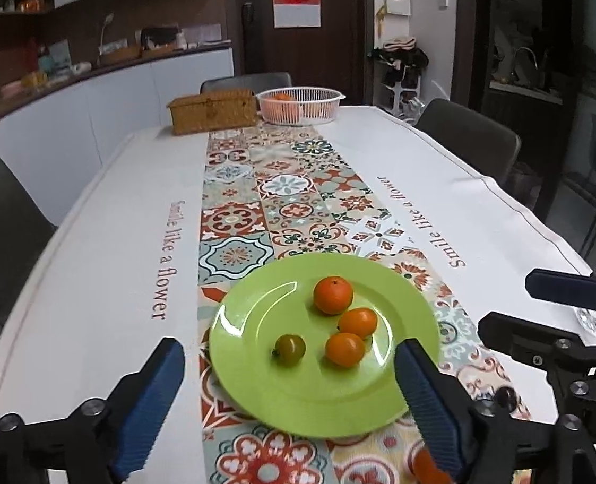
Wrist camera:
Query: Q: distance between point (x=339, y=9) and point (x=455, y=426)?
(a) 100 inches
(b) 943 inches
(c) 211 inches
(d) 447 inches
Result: a
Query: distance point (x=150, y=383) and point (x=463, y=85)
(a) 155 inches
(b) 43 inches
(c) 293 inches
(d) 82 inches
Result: d
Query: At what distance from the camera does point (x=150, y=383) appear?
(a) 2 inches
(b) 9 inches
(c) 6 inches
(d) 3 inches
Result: d
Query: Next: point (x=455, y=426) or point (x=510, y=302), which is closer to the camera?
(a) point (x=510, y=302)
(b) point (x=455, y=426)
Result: b
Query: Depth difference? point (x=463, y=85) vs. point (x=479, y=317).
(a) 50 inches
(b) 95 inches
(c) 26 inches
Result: a
